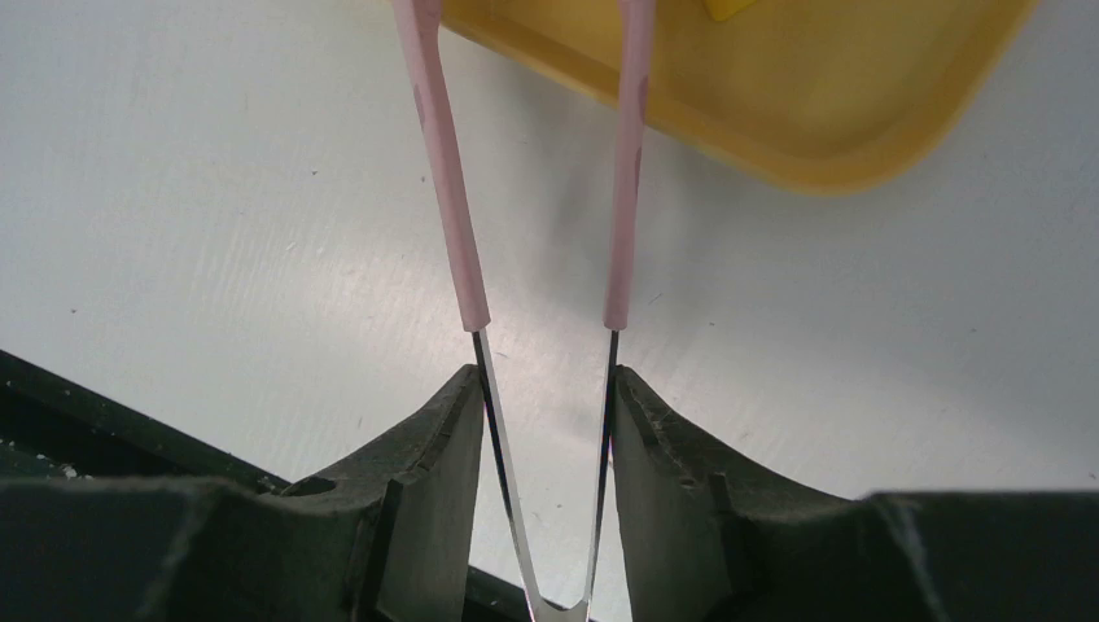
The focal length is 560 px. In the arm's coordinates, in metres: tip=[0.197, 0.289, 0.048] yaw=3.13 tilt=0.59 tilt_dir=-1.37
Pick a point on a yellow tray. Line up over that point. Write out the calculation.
Yellow tray: at (814, 90)
Spot straight below the gripper: (566, 323)
Error right in the picture ~ 0.070 m
Error up in the picture ~ 0.074 m
Picture right, in the arm's axes = (cos(yaw), sin(yaw)) = (cos(3.13), sin(3.13)) = (-1.000, 0.012)
Picture up, in the arm's axes = (-sin(yaw), cos(yaw)) = (-0.012, -1.000)
Move = error right * picture right + error up * picture up = 0.070 * (-1.000, 0.012) + 0.074 * (-0.012, -1.000) = (-0.071, -0.073) m
Goal = tip + move = (0.197, 0.289) + (-0.071, -0.073) = (0.126, 0.216) m
Length of the move = sqrt((-0.071)**2 + (-0.073)**2) = 0.102 m
Already lined up (within 0.02 m)? 0.102 >= 0.02, so no
